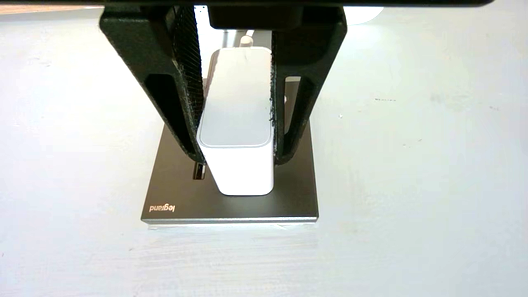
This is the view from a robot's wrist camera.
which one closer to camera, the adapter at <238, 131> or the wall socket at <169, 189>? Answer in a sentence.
In the depth comparison of the adapter at <238, 131> and the wall socket at <169, 189>, the closer one is the adapter.
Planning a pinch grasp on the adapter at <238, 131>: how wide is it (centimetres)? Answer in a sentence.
The real-world width of the adapter at <238, 131> is close to 2.9 cm.
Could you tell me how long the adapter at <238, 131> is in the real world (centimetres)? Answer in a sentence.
Judging from the image, the adapter at <238, 131> is about 7.3 cm long.
